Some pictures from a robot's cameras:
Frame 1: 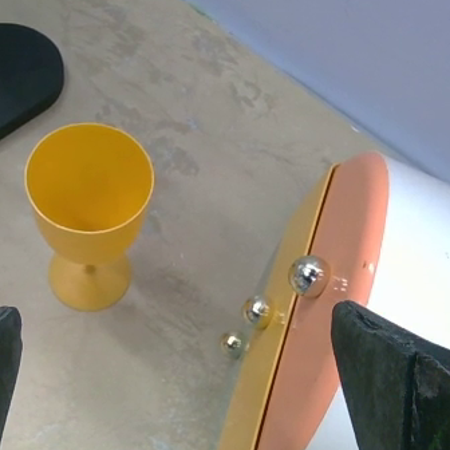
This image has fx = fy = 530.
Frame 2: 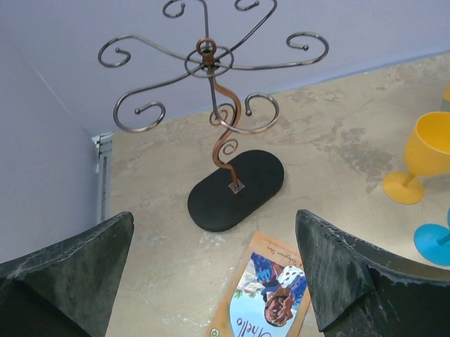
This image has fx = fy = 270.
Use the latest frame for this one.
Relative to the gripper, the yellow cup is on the right.
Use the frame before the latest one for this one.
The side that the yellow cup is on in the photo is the left.
